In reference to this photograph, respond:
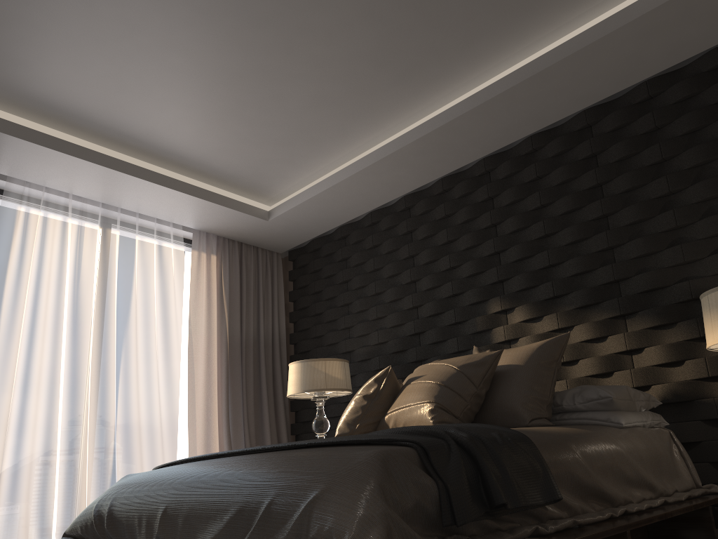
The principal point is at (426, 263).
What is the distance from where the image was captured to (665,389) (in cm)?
318

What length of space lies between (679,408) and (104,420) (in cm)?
367

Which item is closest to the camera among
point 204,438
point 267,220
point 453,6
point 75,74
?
point 453,6

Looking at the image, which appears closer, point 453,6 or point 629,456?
point 629,456

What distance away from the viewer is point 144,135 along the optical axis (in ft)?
13.3

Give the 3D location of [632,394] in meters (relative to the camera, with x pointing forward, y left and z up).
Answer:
(3.11, -1.04, -0.66)

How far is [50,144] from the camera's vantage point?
12.4 ft

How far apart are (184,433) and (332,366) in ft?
4.56

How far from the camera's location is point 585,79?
138 inches

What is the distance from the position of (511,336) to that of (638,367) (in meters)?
0.84

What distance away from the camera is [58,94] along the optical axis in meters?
3.55

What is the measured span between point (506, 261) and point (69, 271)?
2988mm

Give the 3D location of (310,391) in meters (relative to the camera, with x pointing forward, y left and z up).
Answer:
(4.19, 0.79, -0.87)

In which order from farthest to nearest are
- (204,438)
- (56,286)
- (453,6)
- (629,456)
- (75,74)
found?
(204,438) → (56,286) → (75,74) → (453,6) → (629,456)

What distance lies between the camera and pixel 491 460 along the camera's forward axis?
1.95 m

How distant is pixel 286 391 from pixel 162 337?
123 centimetres

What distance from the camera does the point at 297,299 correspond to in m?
5.67

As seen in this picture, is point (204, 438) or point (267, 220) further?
point (267, 220)

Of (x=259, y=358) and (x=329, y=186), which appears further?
(x=259, y=358)

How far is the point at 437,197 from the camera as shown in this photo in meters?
4.61

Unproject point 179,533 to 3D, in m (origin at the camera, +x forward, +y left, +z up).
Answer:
(2.03, 0.82, -0.89)

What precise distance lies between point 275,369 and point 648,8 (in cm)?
413

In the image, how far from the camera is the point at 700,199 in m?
3.22
